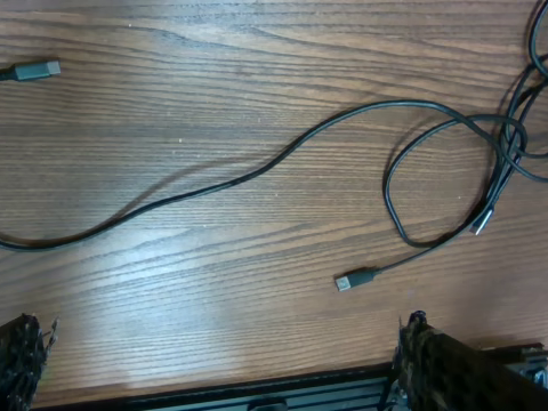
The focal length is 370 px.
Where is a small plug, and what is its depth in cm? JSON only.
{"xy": [357, 277], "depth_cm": 38.4}
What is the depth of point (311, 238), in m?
0.358
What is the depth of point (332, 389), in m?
0.440
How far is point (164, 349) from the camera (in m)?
0.384
